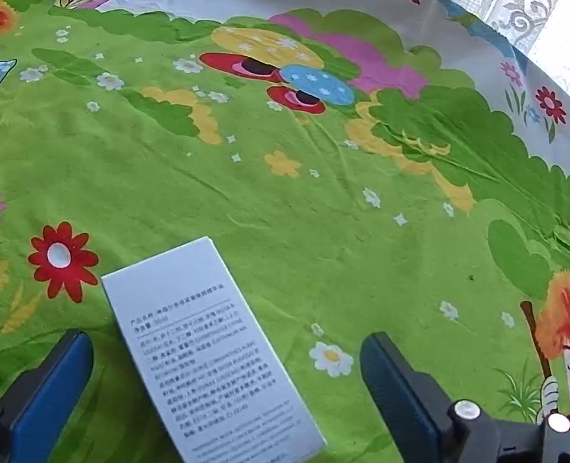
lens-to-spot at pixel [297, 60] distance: 25.8 cm
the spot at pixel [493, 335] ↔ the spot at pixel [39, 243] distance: 24.4 cm
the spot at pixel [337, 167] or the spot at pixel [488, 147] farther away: the spot at pixel [488, 147]
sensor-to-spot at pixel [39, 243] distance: 13.9 cm
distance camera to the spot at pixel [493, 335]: 18.0 cm
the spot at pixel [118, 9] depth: 25.2 cm
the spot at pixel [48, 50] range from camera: 20.6 cm
